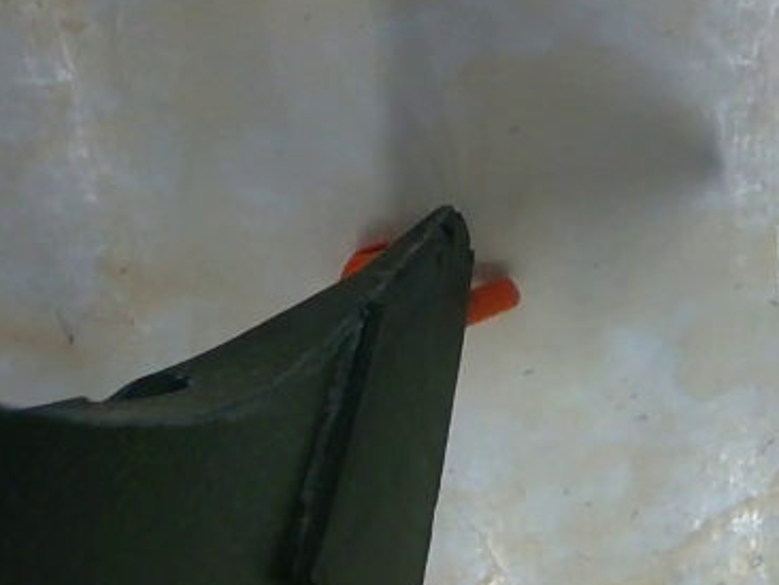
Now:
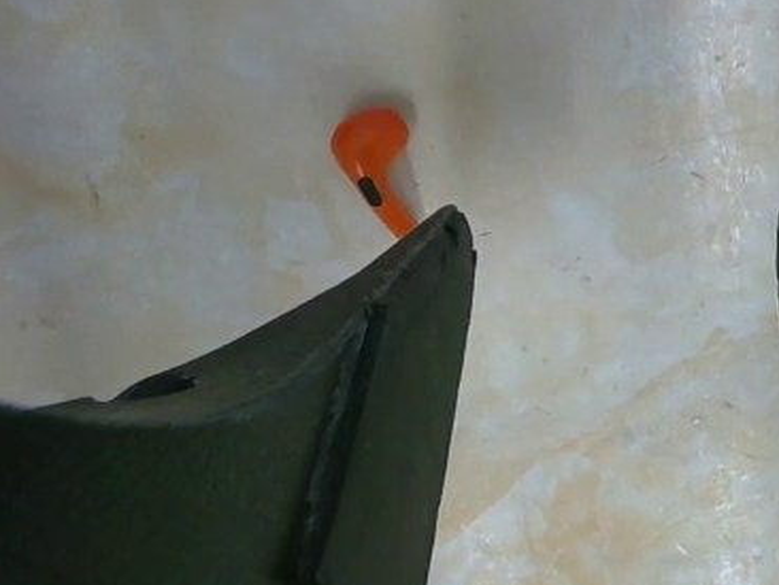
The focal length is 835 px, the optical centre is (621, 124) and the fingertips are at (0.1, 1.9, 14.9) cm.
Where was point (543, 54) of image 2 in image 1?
[607, 172]
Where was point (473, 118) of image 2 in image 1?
[520, 246]
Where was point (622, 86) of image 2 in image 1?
[698, 207]
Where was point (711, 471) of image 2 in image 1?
out of view
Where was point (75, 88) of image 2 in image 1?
[43, 216]
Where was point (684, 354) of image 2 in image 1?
[746, 493]
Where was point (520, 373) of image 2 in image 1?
[561, 517]
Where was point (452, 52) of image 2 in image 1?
[498, 171]
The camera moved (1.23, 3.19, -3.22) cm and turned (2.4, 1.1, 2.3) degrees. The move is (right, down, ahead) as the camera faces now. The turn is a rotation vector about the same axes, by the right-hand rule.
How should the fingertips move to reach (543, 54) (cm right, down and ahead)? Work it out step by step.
Same point in image 1: (607, 172)
Lens distortion: small
With the camera's turn undone = (607, 172) rotated by (-2.4, -1.1, -2.3) degrees = (594, 208)
Disparity in y = 208 - 54 = 154 px
Pixels from centre = 208 - 124 = 84 px
Depth = (focal length * move down - pixels from centre * move ahead) / disparity = (835 * 3.19 - 84 * (-3.22)) / 154 = (2663.65 - (-270.48)) / 154 = 2934.13 / 154 = 19.1 cm
Right of the camera = (x - centre x) * depth / focal length = (543 - 621) * 19.1 / 835 = -1.8 cm
Down from the camera = (y - centre y) * depth / focal length = (54 - 124) * 19.1 / 835 = -1.6 cm
Offset = (right, down, depth) - fingertips = (-1.8, -1.6, 19.1) - (0.1, 1.9, 14.9) = (-1.9, -3.5, 4.2) cm
Between the fingers? no
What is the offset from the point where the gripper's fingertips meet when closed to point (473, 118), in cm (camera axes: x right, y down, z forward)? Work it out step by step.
Same point in image 1: (520, 246)
Lens distortion: small
With the camera's turn undone = (520, 246) rotated by (-2.4, -1.1, -2.3) degrees = (509, 287)
Disparity in y = 287 - 118 = 169 px
Pixels from centre = 287 - 124 = 163 px
Depth = (focal length * move down - pixels from centre * move ahead) / disparity = (835 * 3.19 - 163 * (-3.22)) / 169 = (2663.65 - (-524.86)) / 169 = 3188.51 / 169 = 18.9 cm
Right of the camera = (x - centre x) * depth / focal length = (473 - 621) * 18.9 / 835 = -3.3 cm
Down from the camera = (y - centre y) * depth / focal length = (118 - 124) * 18.9 / 835 = -0.1 cm
Offset = (right, down, depth) - fingertips = (-3.3, -0.1, 18.9) - (0.1, 1.9, 14.9) = (-3.4, -2.0, 4.0) cm
Between the fingers? no
